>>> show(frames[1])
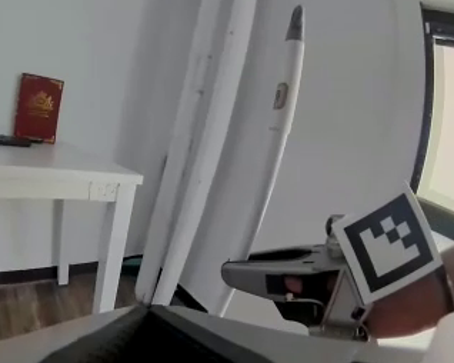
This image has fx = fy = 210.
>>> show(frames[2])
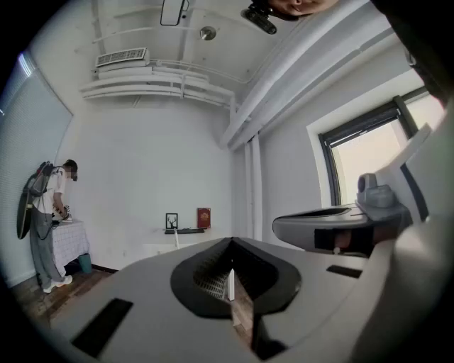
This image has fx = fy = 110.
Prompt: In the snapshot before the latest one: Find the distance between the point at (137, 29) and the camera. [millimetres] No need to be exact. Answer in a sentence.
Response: The point at (137, 29) has a depth from the camera of 900 mm.

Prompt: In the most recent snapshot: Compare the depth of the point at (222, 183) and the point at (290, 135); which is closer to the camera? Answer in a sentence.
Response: The point at (222, 183) and the point at (290, 135) differ in depth, and the closer of them is the point at (290, 135).

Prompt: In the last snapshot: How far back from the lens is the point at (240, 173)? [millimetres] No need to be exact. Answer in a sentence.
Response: The distance from the camera to the point at (240, 173) comes out to 1756 mm.

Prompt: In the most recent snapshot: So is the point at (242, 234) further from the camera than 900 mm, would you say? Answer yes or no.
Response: Yes.

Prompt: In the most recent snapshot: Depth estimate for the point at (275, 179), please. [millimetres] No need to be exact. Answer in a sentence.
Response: The point at (275, 179) appears at a camera distance of 1228 mm.

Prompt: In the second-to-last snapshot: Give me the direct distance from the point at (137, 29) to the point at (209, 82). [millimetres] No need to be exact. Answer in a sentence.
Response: Going straight from the point at (137, 29) to the point at (209, 82) covers 508 mm.

